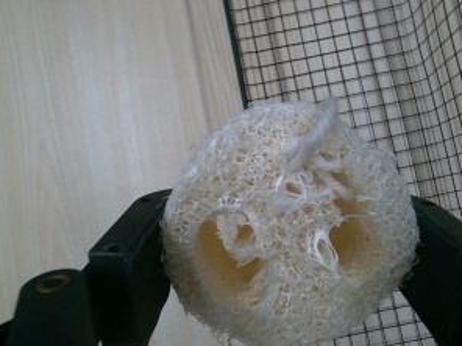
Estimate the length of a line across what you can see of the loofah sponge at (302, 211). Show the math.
Physical size ≈ 5.6 cm
Edges: (198, 316), (370, 144)
Size in pixels = √((370 - 198)² + (316 - 144)²) = 243 px
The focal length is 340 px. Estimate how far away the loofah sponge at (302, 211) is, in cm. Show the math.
Distance from the camera = focal length · physical size / size in pixels = 340 · 5.6 / 243 = 7.8 cm
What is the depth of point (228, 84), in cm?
27.5
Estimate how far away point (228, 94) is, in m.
0.275
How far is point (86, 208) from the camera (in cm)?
27.3
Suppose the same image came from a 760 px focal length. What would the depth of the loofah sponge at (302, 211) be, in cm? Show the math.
Distance from the camera = focal length · physical size / size in pixels = 760 · 5.6 / 243 = 17.5 cm
